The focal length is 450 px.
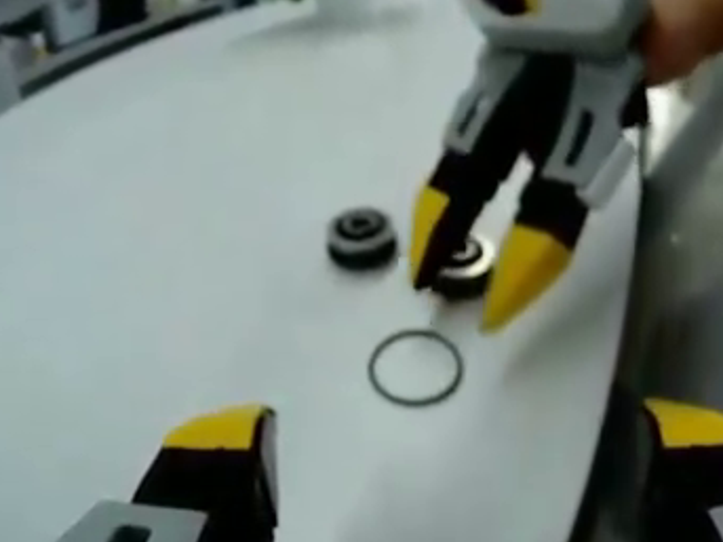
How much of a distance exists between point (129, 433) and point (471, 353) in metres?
0.177

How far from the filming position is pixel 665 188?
0.290 meters

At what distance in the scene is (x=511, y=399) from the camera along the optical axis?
0.190 metres

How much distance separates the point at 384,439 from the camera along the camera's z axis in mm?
185

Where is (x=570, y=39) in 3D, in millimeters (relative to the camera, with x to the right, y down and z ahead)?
(82, -93, 149)

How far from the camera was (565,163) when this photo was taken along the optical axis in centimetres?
16.1

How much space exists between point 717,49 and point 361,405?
10.99 inches

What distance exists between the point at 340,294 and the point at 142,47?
1.072m

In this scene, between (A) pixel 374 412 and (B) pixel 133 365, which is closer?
(A) pixel 374 412

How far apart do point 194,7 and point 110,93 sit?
1921mm

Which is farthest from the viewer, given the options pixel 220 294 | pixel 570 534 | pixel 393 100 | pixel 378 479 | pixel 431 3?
pixel 431 3

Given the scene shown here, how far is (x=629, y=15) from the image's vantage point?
13.2 cm

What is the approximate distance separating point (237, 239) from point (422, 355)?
0.157 metres

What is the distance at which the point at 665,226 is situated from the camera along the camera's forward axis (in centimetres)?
27.2

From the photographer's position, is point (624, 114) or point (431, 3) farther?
point (431, 3)

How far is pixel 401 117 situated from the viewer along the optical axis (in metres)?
0.430

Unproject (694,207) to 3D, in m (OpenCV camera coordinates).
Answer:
(0.227, -0.037, 0.245)

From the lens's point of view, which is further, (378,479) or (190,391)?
(190,391)

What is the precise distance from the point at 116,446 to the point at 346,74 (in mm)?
518

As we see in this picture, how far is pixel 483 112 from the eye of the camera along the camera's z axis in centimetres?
19.8

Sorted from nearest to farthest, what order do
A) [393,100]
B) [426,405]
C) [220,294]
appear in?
[426,405] → [220,294] → [393,100]

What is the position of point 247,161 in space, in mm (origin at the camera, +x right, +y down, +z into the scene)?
(-106, -95, 390)

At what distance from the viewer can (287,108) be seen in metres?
0.481
